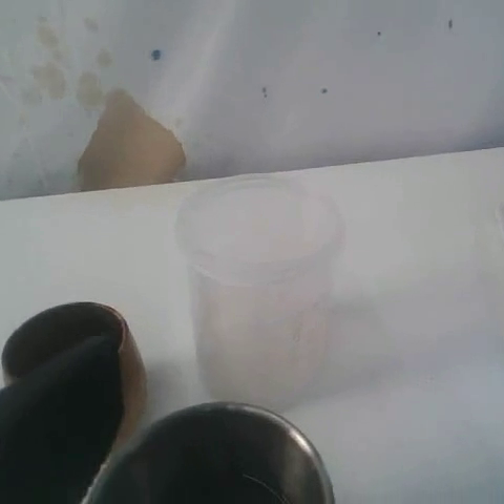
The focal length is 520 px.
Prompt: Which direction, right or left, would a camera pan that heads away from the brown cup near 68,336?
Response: right

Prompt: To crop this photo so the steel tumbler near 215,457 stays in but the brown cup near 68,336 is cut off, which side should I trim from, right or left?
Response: left

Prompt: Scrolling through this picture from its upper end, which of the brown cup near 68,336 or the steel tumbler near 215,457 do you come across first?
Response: the brown cup

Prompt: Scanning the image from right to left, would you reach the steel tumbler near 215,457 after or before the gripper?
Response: after

